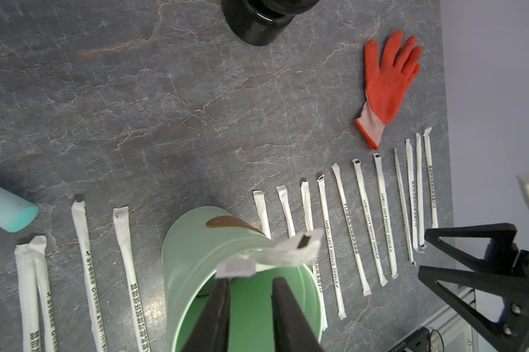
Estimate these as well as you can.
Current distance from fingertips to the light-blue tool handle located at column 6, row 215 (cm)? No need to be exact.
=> ~22 cm
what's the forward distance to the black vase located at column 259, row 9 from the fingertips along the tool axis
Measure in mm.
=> ~229 mm
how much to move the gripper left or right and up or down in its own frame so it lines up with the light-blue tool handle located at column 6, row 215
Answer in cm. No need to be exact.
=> 20 cm to the left and 2 cm down
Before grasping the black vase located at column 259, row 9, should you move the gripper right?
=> Yep
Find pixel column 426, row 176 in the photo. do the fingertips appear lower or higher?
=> Lower
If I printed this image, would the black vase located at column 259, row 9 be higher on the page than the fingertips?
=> Yep
